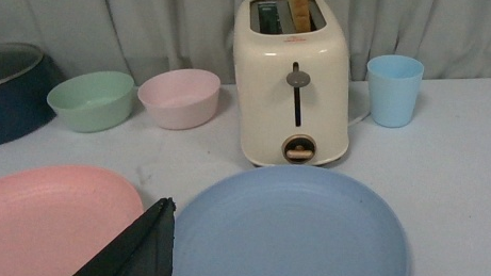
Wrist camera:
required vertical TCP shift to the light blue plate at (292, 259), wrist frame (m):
down 0.263
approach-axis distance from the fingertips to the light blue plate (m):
0.203
